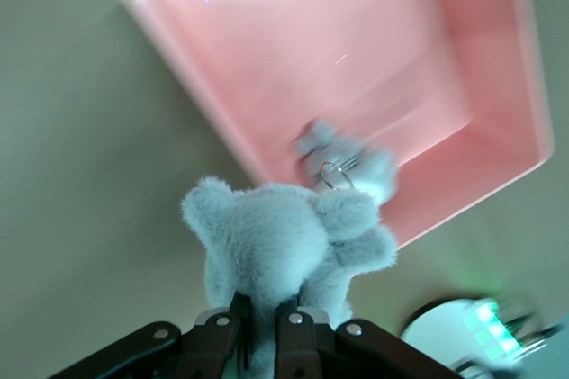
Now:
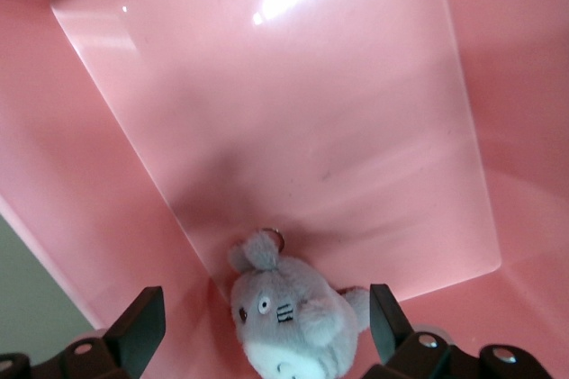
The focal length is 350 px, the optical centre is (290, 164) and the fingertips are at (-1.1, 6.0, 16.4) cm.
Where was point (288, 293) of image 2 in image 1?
[350, 151]
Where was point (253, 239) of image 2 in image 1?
[316, 126]
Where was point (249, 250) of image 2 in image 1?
[315, 134]
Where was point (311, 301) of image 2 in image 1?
[366, 150]
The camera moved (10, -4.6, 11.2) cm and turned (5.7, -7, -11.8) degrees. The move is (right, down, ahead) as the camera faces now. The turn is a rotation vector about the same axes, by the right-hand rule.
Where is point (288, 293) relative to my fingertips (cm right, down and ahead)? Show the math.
Same point in image 1: (350, 151)
Lens distortion: small
Without the rotation = (350, 151) rotated by (-5.7, 7, 11.8) degrees = (393, 203)
Shift in x = 393 - 288 = 105 px
Pixels from centre = 393 - 290 = 103 px
Depth = (focal length * move right - pixels from centre * move ahead) / shift = (350 * 10 - 103 * 11.2) / 105 = (3500 - 1153.6) / 105 = 2346.4 / 105 = 22.3 cm
Right of the camera = (x - centre x) * depth / focal length = (288 - 290) * 22.3 / 350 = -0.1 cm
Down from the camera = (y - centre y) * depth / focal length = (293 - 164) * 22.3 / 350 = 8.2 cm
Offset = (right, down, depth) - fingertips = (-0.1, 8.2, 22.3) - (-1.1, 6.0, 16.4) = (1.0, 2.2, 5.9) cm
Would closing now pinch that exact spot? no
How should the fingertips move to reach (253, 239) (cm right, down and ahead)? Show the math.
Same point in image 1: (316, 126)
Lens distortion: small
Without the rotation = (316, 126) rotated by (-5.7, 7, 11.8) degrees = (363, 171)
Shift in x = 363 - 253 = 110 px
Pixels from centre = 363 - 290 = 73 px
Depth = (focal length * move right - pixels from centre * move ahead) / shift = (350 * 10 - 73 * 11.2) / 110 = (3500 - 817.6) / 110 = 2682.4 / 110 = 24.4 cm
Right of the camera = (x - centre x) * depth / focal length = (253 - 290) * 24.4 / 350 = -2.6 cm
Down from the camera = (y - centre y) * depth / focal length = (239 - 164) * 24.4 / 350 = 5.2 cm
Offset = (right, down, depth) - fingertips = (-2.6, 5.2, 24.4) - (-1.1, 6.0, 16.4) = (-1.5, -0.8, 8.0) cm
Would closing now pinch that exact spot? no
